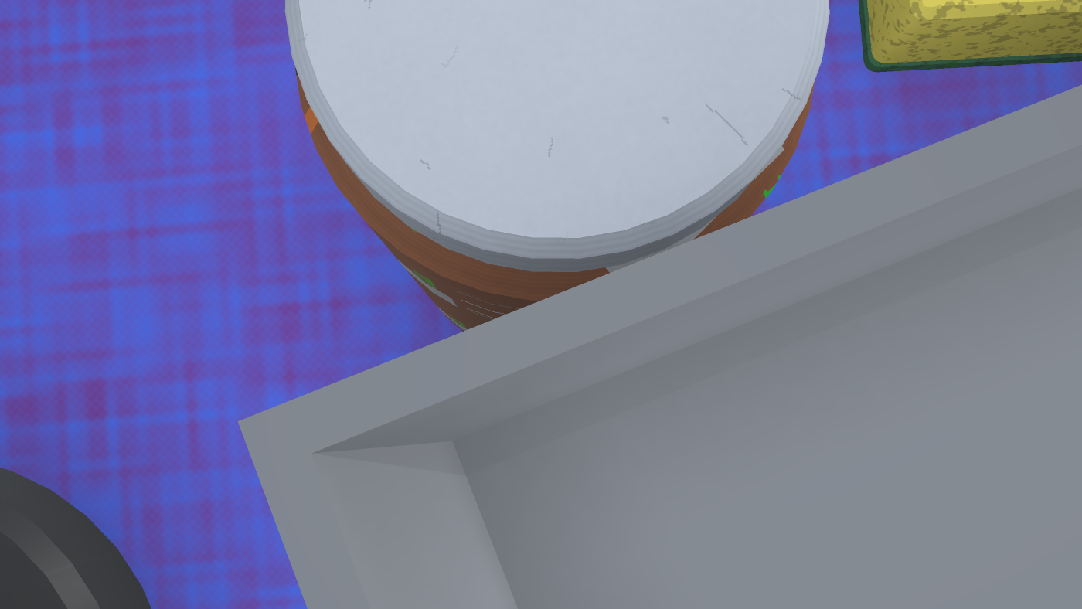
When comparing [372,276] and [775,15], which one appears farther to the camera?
[372,276]

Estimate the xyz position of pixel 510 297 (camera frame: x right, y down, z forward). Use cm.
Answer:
(-0.4, -0.1, 15.2)

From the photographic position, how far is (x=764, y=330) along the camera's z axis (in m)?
0.277

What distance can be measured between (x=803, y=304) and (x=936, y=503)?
0.054 m

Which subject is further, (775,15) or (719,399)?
(719,399)

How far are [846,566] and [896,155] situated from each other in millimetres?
97

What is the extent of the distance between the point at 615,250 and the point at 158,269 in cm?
17.9

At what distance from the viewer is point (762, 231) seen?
0.110m

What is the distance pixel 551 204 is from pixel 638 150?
0.011 meters

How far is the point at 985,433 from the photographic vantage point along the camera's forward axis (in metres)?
0.274

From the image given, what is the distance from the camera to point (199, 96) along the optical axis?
11.27 inches

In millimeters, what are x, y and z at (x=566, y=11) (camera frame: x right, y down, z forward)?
(3, -33, 134)

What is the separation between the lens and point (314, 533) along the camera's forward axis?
108 mm

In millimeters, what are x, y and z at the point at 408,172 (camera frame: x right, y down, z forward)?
(-15, -14, 132)

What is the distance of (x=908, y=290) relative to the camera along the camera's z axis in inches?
10.94

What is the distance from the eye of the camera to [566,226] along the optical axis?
13.1 centimetres

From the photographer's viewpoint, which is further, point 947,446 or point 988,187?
point 947,446

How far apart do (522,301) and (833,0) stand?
0.169 m

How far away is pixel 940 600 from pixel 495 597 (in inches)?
4.24

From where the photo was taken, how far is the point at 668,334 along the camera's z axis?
164 mm

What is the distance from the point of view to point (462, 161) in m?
0.132
